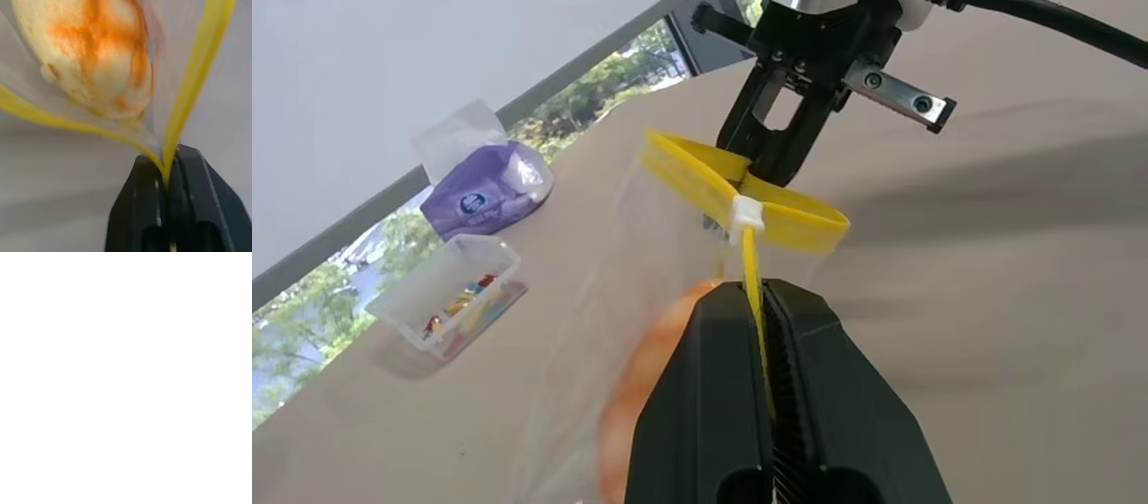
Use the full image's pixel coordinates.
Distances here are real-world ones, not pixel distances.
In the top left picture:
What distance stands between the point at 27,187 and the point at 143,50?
0.076m

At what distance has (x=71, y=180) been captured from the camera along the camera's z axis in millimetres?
114

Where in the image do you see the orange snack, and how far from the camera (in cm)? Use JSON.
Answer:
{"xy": [91, 40], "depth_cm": 10.9}

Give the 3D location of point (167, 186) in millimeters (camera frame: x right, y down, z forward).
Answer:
(11, 16, 71)

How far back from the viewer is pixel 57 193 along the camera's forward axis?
0.111m

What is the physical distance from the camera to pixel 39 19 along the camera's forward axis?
0.356ft

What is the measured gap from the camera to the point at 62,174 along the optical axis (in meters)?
0.114

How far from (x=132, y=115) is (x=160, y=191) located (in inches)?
2.53

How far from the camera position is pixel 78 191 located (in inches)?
4.49

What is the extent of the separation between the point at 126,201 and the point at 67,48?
6.7 cm

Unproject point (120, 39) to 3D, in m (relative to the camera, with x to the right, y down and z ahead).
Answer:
(-0.002, -0.036, 0.111)

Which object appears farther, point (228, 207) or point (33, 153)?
point (33, 153)

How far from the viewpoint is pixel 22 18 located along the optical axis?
0.368 feet

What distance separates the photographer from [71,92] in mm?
118

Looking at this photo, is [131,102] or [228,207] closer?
[228,207]

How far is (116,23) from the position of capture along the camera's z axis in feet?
0.369
